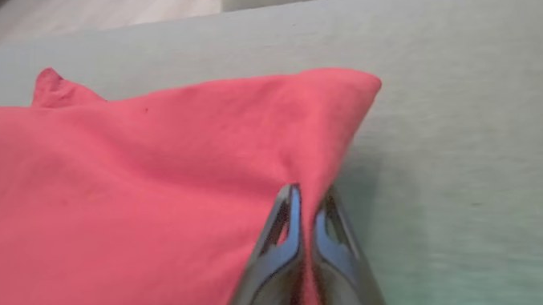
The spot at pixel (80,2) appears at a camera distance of 165.7 centimetres.
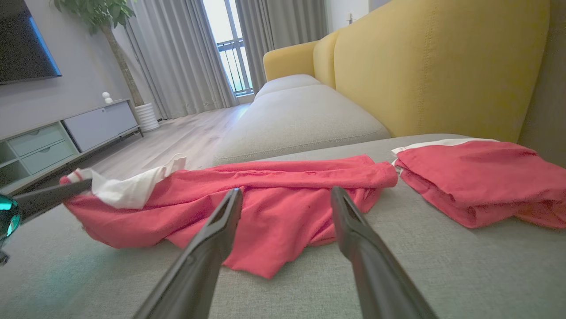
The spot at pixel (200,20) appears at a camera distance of 314.4 centimetres.
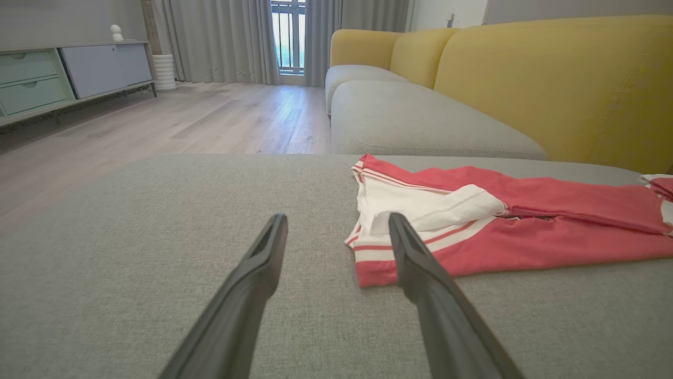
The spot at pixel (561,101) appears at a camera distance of 67.8 centimetres.
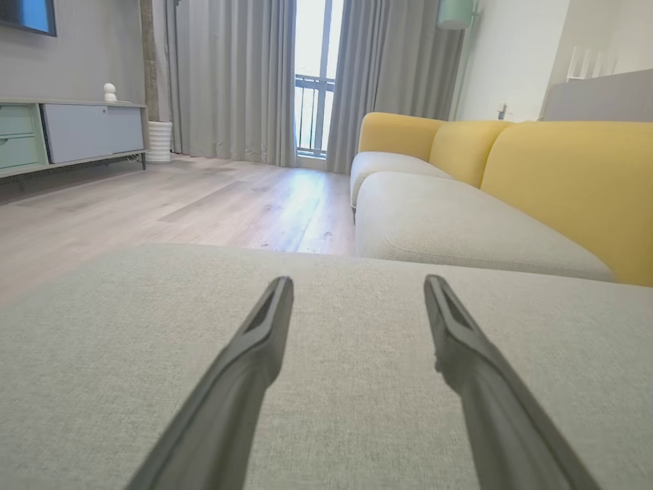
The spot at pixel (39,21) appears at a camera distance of 205.7 centimetres.
